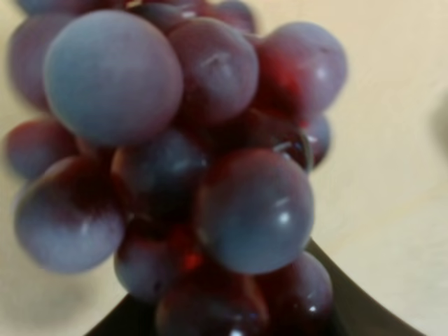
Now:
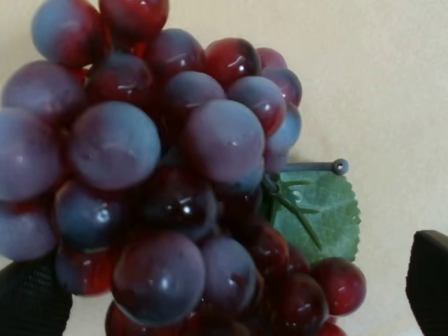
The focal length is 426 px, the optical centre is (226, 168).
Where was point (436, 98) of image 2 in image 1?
[351, 80]
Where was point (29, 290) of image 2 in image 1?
on the gripper
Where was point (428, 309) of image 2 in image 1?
on the gripper
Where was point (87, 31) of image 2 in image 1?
out of view
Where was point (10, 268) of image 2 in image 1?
on the gripper
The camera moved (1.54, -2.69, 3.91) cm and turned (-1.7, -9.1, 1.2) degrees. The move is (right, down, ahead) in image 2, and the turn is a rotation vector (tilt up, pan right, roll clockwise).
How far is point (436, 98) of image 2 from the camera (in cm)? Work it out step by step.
In image 1: (351, 80)
Lens distortion: small
Corrected for the turn = (351, 80) rotated by (1.7, 9.1, -1.2) degrees = (428, 57)
Disparity in y = 57 - 98 = -41 px
Pixels from centre = 57 - 168 = -111 px
Depth = (focal length · move down - pixels from centre · move ahead) / disparity = (426 · (-2.69) - (-111) · 3.91) / (-41) = (-1145.94 - (-434.01)) / (-41) = -711.93 / (-41) = 17.4 cm
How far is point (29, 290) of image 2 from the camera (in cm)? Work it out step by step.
In image 1: it moves with the camera, so can't triangulate
Depth ≈ 9.9 cm
